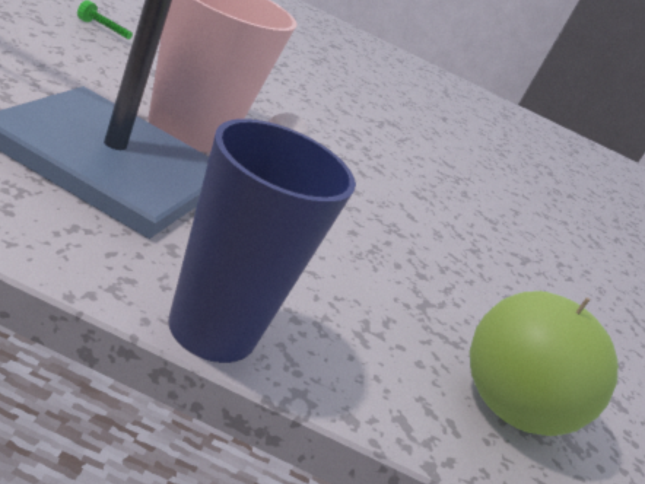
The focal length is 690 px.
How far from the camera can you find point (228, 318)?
1.042 ft

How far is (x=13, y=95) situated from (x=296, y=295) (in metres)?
0.238

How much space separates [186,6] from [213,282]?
22.0cm

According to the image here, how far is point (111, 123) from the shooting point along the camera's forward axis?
0.420 metres

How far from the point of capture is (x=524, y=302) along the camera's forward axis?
0.369 m

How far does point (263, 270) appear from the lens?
30.1 centimetres

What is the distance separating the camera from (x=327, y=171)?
32.7 centimetres

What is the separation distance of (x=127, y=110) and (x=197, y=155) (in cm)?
6.4

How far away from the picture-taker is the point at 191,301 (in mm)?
320

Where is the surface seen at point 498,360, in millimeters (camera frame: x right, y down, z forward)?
(91, 61, 359)

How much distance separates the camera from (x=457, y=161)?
711mm

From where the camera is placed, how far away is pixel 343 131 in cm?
65.0

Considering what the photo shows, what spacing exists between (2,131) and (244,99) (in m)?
0.161

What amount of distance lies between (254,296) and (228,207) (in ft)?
0.151

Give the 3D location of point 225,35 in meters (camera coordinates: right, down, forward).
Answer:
(-0.063, -0.134, 0.444)

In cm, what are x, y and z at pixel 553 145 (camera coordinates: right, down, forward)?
(31.1, -13.0, 92.0)

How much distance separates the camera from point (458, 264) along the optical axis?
1.709 feet
